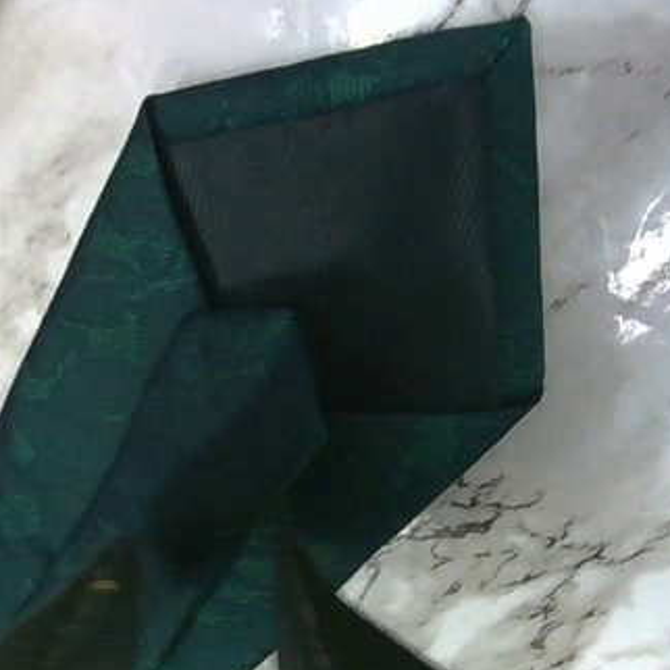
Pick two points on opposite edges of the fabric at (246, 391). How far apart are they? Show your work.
Real size ~ 7.9 cm
Edges: (54, 299), (444, 486)
Size in pixels = sqrt((444 - 54)**2 + (486 - 299)**2) = 433 px
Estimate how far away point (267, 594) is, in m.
0.164
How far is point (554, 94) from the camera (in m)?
0.122
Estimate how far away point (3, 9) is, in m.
0.137
